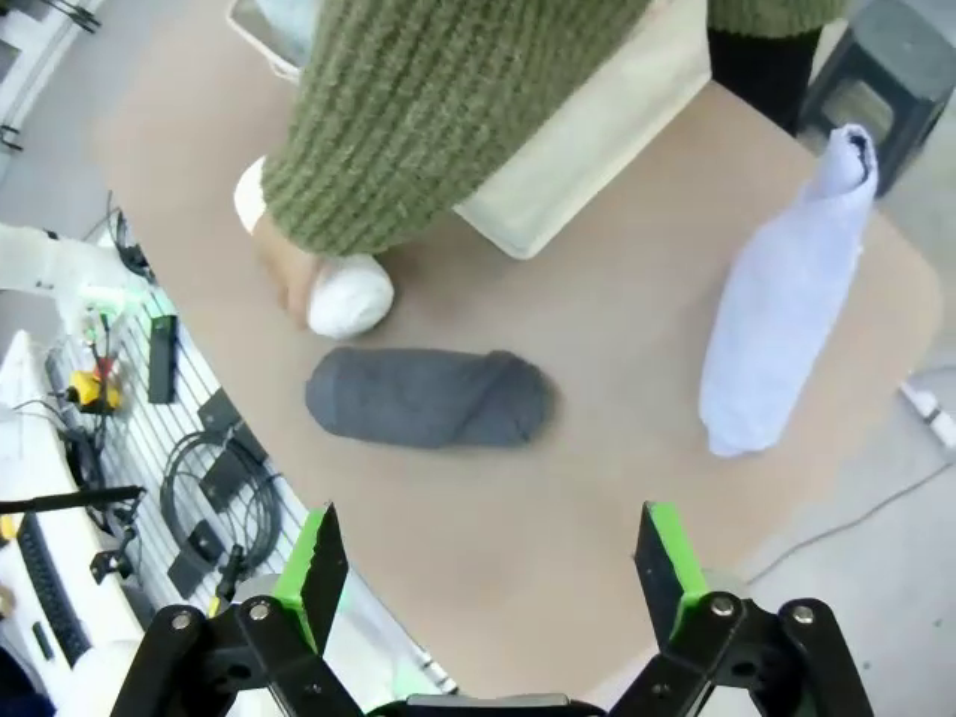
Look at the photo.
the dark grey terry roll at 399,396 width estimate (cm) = 7.9
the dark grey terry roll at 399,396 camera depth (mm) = 435
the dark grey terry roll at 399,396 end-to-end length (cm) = 20.9
